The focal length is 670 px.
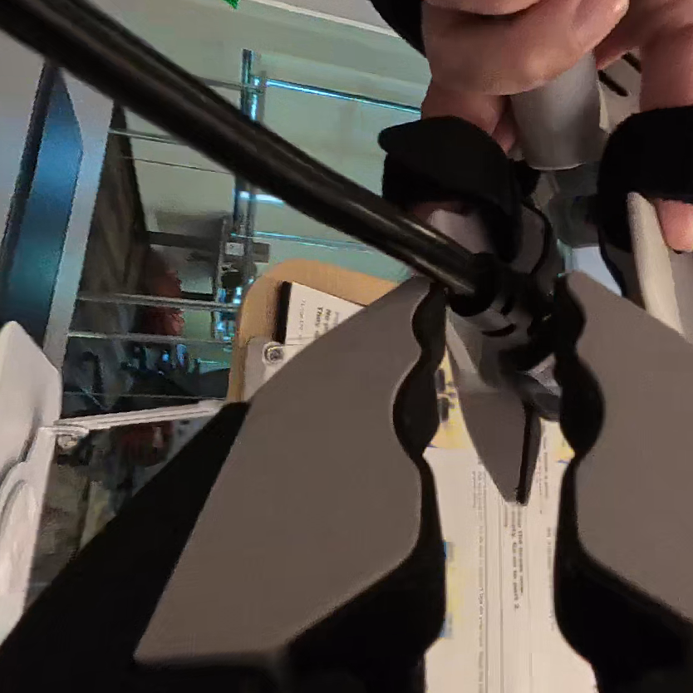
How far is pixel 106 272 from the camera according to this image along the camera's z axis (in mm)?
4699

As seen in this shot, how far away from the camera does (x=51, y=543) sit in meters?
4.238

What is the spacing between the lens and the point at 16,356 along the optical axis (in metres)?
0.441

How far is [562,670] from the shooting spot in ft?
1.584

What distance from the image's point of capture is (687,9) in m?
0.136

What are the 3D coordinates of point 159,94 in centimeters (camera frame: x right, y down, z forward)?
(-2.1, -3.0, 8.6)

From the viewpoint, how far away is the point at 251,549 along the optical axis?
0.260ft

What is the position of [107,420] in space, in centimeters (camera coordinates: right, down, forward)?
(-14.4, 4.6, 48.7)

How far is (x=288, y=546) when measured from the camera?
0.257 ft

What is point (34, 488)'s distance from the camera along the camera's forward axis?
1.635 ft

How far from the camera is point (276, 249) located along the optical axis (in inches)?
204.84
